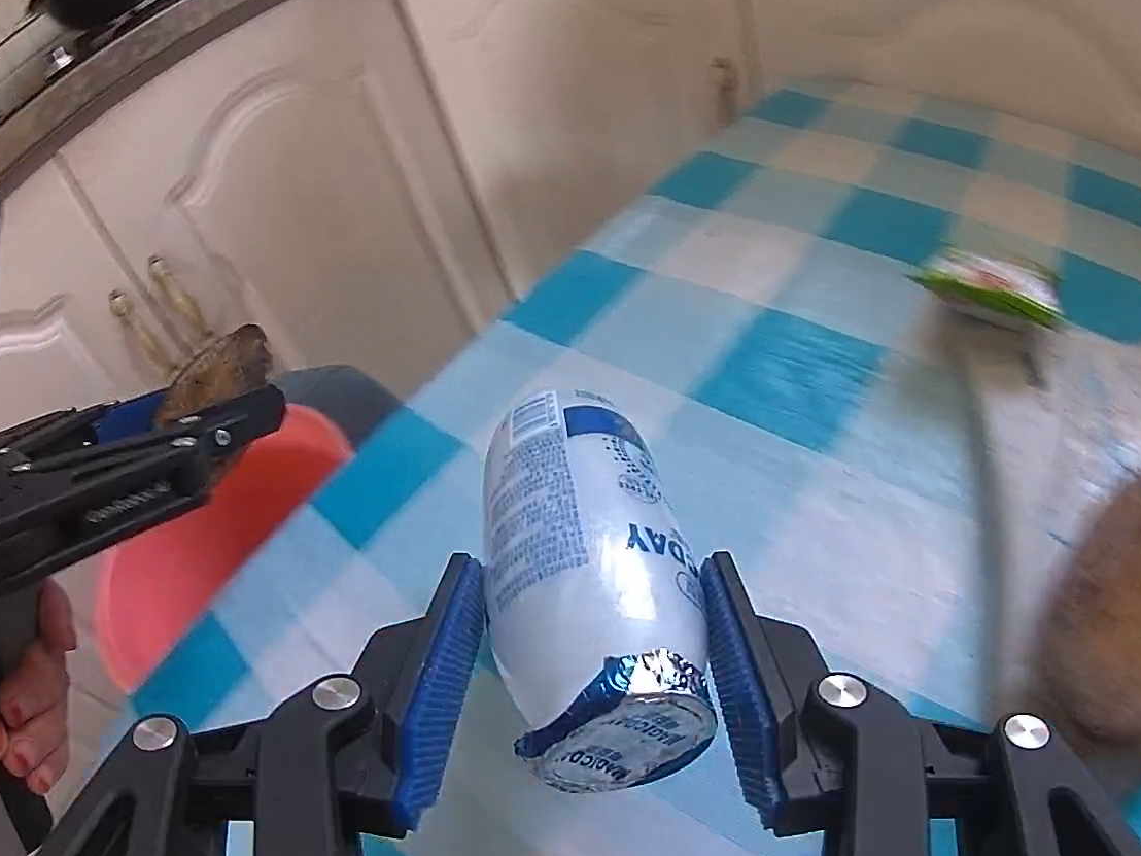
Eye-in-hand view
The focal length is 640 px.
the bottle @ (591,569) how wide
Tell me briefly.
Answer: About 1.5 inches across.
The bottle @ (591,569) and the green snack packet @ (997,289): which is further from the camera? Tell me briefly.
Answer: It would be the green snack packet.
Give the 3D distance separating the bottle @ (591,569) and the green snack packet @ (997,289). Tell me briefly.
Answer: Straight line: 6.8 inches.
